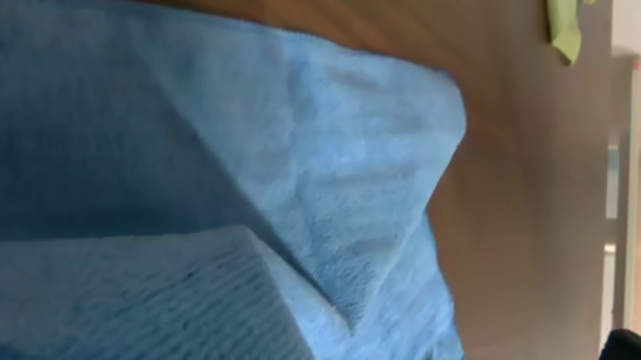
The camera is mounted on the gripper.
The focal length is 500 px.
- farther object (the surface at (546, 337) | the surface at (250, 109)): the surface at (546, 337)
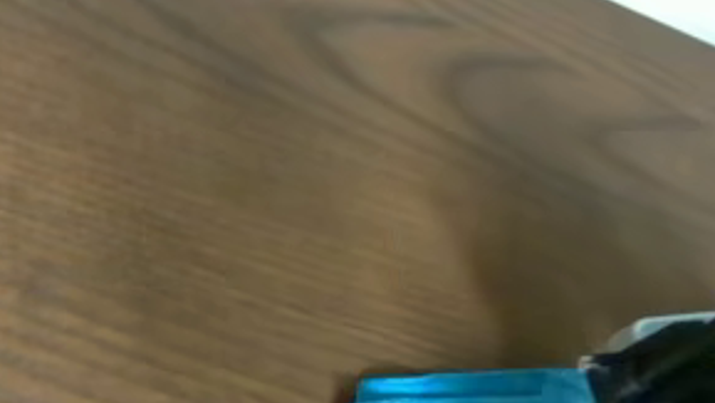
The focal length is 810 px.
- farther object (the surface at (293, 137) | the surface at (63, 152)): the surface at (293, 137)
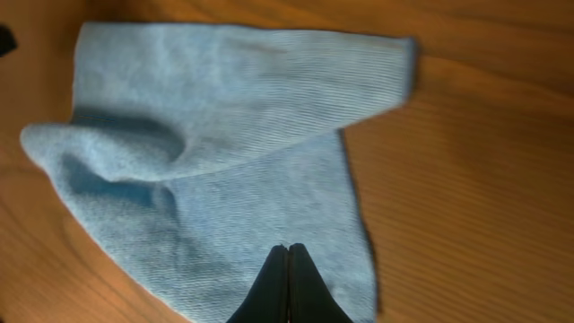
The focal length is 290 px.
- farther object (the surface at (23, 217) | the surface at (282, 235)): the surface at (23, 217)
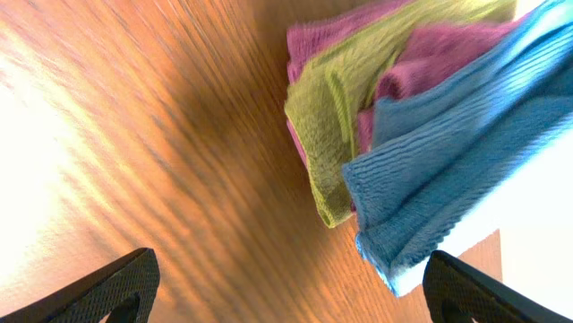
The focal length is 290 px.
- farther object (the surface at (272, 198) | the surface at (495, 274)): the surface at (495, 274)
